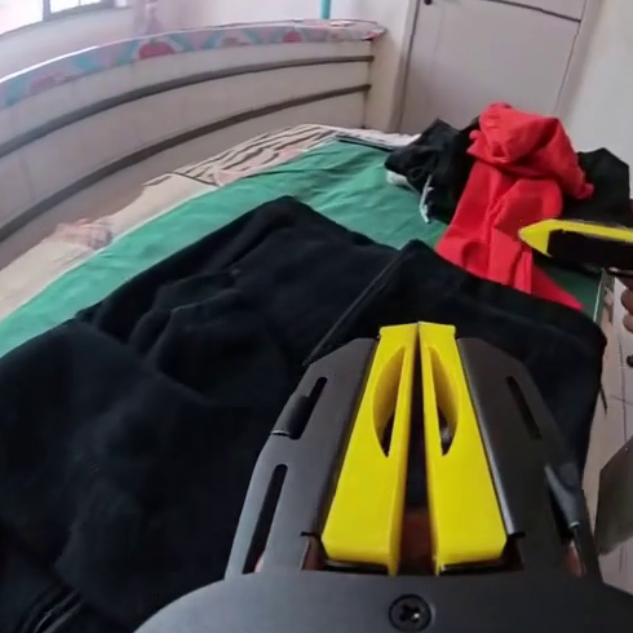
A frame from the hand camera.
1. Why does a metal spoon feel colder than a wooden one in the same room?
Metal conducts heat away from your hand faster than wood does.
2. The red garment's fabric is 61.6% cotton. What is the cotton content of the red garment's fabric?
61.6%
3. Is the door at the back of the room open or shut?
The door looks shut.
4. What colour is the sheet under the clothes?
The sheet is green.
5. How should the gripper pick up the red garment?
Pinch a fold of fabric and lift slowly.
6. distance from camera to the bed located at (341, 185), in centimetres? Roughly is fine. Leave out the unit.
93
